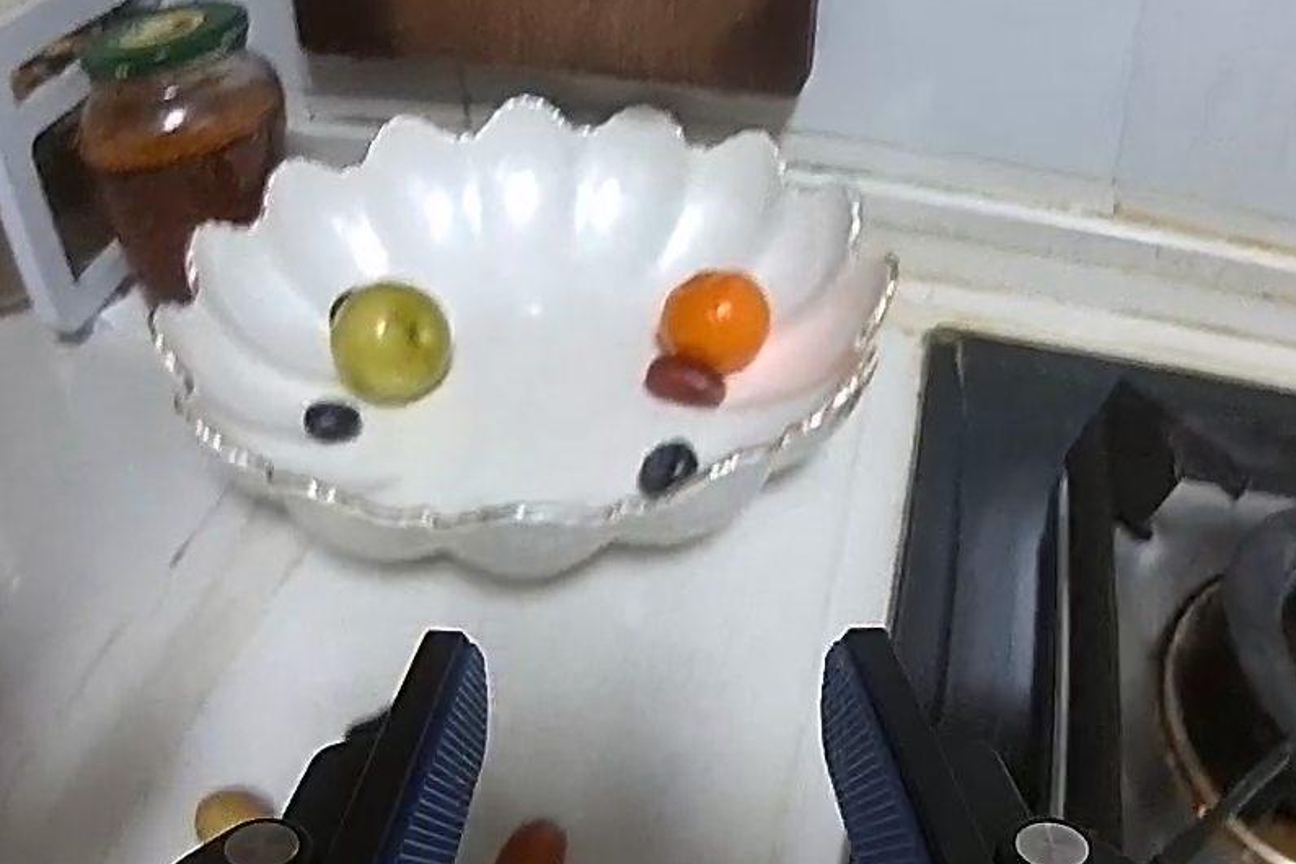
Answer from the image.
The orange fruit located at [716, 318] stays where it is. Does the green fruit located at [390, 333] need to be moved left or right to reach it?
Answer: right
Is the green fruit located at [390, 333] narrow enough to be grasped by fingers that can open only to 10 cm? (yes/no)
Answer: yes
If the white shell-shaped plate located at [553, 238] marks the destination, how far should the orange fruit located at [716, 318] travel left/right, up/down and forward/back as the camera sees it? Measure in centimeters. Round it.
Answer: left by 7 cm, up by 4 cm, forward by 9 cm
